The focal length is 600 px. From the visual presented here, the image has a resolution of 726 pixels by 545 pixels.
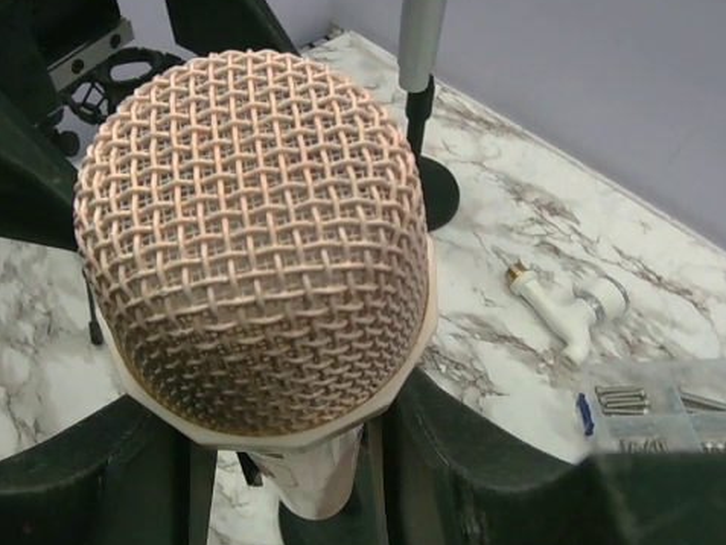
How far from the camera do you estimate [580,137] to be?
0.69 metres

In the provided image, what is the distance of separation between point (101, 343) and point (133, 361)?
1.642 feet

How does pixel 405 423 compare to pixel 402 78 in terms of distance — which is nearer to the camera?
pixel 405 423

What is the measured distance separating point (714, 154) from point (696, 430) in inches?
10.45

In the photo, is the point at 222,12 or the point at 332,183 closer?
the point at 332,183

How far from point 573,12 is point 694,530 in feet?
2.21

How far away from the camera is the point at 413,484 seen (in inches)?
2.75

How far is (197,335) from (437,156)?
65.4 centimetres

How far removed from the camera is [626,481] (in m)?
0.03

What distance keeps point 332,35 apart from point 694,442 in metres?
0.69

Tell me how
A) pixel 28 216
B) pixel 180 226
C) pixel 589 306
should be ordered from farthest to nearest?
pixel 589 306
pixel 28 216
pixel 180 226

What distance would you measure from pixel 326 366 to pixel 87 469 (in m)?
0.03

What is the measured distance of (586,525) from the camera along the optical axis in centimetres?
3.4

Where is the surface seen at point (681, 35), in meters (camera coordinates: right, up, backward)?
(0.284, 0.212, -0.552)

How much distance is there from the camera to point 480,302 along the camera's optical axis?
1.875 feet

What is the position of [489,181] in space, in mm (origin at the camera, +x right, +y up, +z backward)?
(139, 100, -673)

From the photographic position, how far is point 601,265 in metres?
0.60

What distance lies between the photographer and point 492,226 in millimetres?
632

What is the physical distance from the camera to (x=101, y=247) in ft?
0.22

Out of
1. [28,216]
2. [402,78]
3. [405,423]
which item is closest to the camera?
[405,423]

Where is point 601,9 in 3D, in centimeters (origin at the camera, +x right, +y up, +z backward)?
(23.0, 25.4, -59.2)

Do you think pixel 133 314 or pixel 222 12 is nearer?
pixel 133 314

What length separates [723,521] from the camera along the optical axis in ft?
0.11
